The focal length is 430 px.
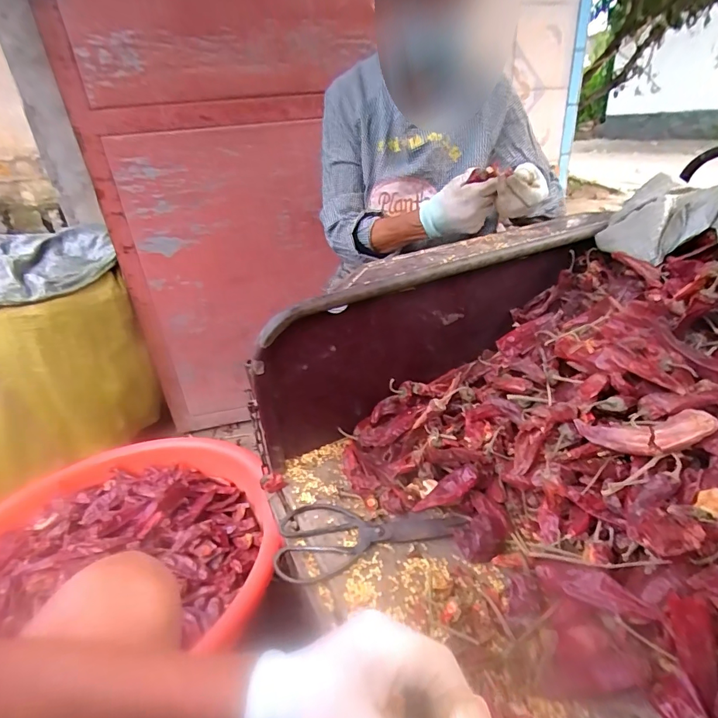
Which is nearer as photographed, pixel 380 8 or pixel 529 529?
pixel 529 529

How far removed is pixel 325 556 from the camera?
459 mm

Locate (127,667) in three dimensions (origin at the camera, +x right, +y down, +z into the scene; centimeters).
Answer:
(-15.0, 20.0, 28.1)

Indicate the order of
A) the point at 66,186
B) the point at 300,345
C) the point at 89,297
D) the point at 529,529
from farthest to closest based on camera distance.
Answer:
the point at 66,186
the point at 89,297
the point at 300,345
the point at 529,529

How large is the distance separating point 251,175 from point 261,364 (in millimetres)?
755

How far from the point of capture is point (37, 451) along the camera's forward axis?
1.07 meters

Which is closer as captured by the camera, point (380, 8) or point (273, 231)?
point (380, 8)

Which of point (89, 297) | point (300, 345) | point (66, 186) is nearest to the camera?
point (300, 345)

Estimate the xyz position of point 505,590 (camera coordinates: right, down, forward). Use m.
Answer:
(0.138, 0.218, 0.408)

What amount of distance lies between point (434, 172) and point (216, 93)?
497mm

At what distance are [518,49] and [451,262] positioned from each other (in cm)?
146.3

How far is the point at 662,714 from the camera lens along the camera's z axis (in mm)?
311

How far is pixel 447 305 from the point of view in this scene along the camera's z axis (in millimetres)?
608

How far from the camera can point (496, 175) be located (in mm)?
632

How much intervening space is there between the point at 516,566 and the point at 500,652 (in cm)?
8.0

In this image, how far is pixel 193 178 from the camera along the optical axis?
1004mm

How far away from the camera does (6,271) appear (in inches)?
38.18

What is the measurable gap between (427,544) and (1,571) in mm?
718

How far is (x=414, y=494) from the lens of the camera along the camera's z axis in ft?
1.64

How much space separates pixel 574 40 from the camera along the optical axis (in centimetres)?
164.9

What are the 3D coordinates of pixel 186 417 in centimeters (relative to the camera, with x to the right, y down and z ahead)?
(-51.1, 17.4, 128.5)

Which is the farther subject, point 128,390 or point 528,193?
point 128,390

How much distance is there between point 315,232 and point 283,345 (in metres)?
0.69
